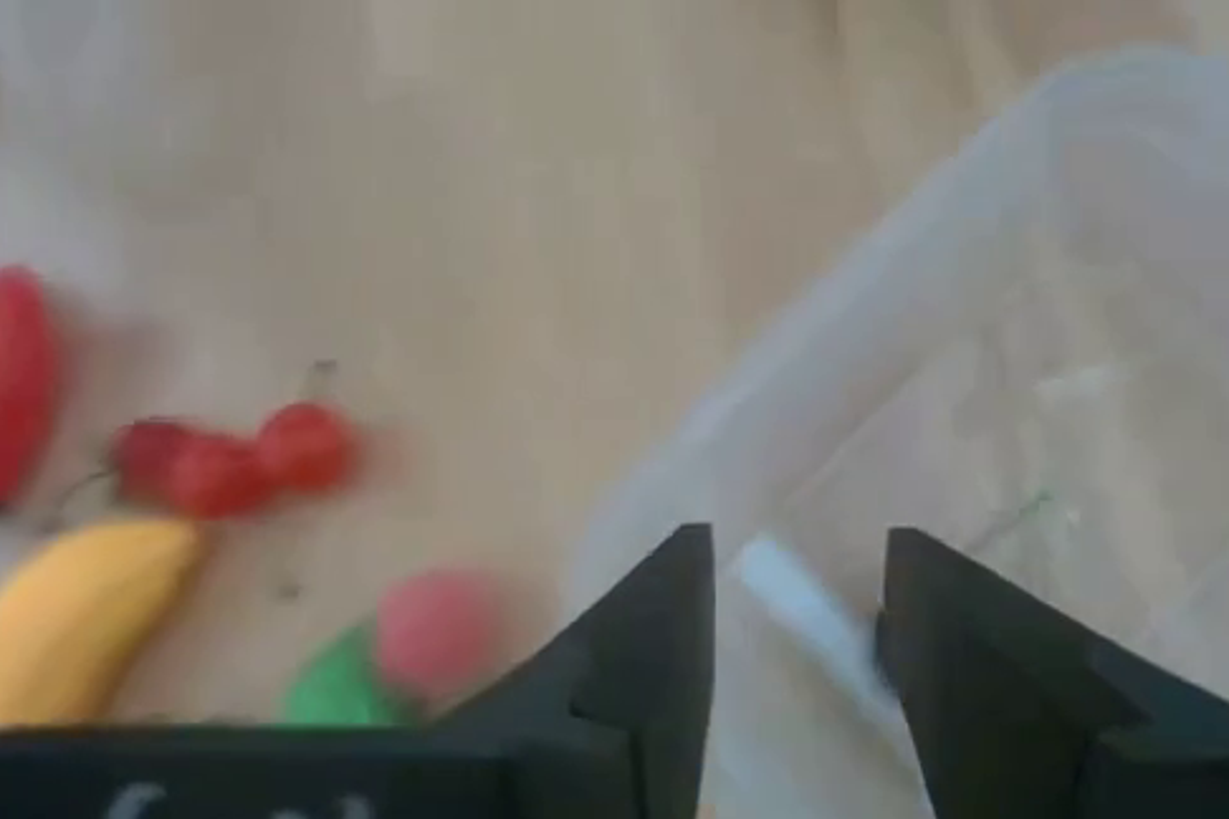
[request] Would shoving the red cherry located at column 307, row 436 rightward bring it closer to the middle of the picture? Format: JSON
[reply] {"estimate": "yes"}
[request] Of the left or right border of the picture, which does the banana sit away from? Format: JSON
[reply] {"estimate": "right"}
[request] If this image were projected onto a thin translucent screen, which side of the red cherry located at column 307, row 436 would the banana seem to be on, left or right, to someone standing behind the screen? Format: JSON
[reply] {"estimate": "right"}
